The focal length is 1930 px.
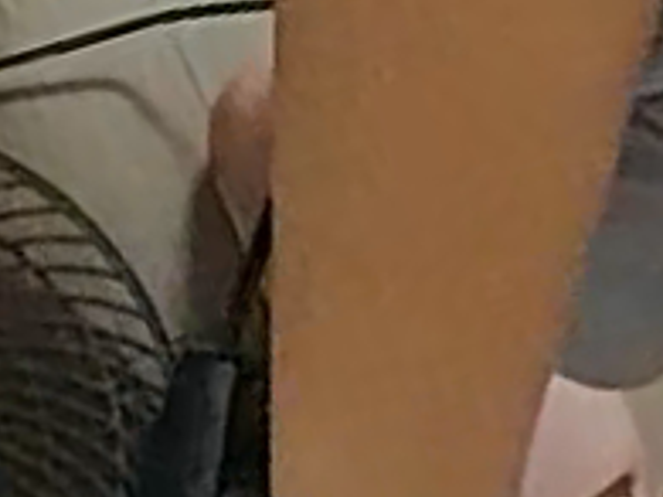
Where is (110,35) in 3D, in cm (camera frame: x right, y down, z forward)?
(-9.1, -8.8, 80.0)

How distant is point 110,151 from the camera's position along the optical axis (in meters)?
0.78

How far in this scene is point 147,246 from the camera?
2.511ft

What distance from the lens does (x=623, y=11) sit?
334 millimetres

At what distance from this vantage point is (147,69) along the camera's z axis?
79.9 centimetres

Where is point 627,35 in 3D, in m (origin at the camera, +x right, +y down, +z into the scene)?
(0.049, -0.035, 0.337)

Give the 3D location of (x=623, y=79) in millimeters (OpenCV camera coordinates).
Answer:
(49, -28, 339)

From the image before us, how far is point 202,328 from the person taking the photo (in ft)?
2.48

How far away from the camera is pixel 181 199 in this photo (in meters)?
0.78

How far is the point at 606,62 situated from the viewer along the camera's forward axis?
0.34 metres

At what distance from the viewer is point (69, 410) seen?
0.74 metres

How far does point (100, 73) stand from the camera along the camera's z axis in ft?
2.59
